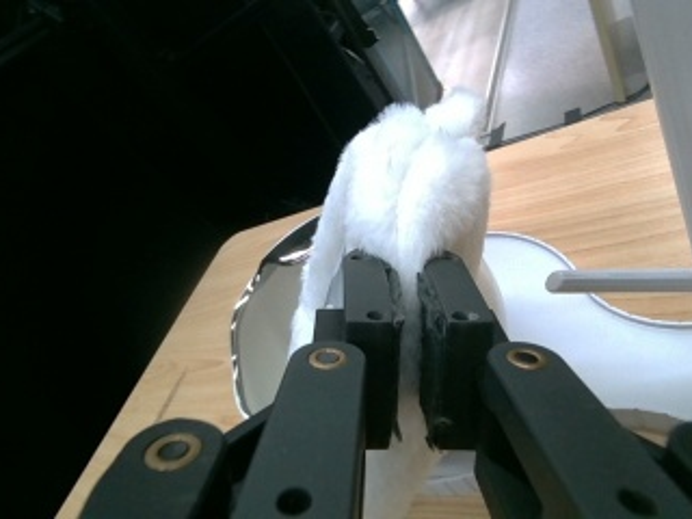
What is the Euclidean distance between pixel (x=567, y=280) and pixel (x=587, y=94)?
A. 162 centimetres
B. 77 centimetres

A

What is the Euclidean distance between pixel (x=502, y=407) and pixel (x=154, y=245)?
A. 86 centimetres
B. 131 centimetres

B

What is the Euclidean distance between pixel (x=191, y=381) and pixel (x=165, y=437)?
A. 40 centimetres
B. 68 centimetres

A

